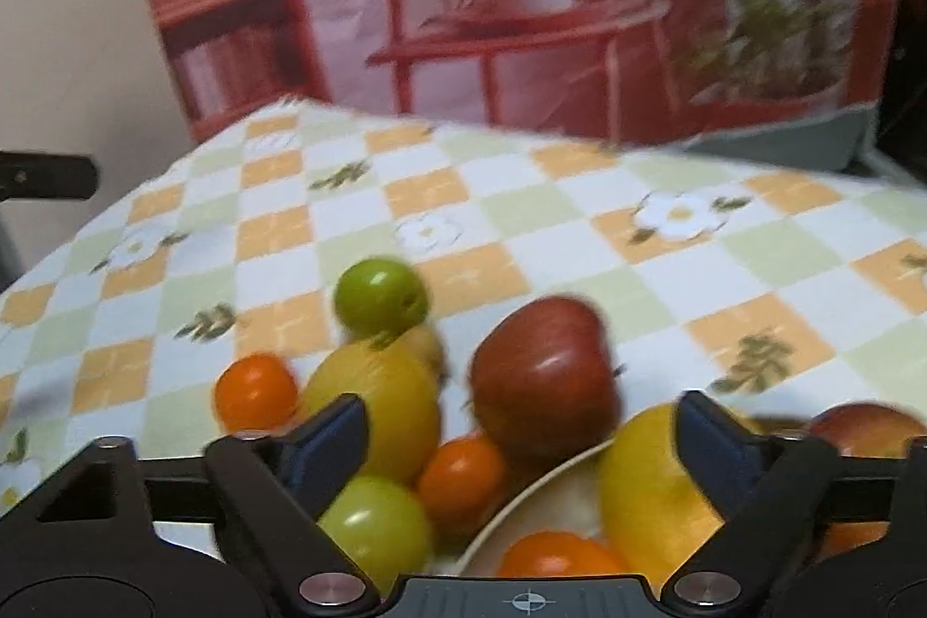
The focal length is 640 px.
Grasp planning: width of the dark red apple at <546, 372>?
5.5 centimetres.

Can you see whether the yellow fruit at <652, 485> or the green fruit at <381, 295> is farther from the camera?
The green fruit.

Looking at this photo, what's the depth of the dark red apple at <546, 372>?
21.6 centimetres.

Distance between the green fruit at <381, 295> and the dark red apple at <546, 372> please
10.5 centimetres.

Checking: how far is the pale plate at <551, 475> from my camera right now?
20.8 centimetres.

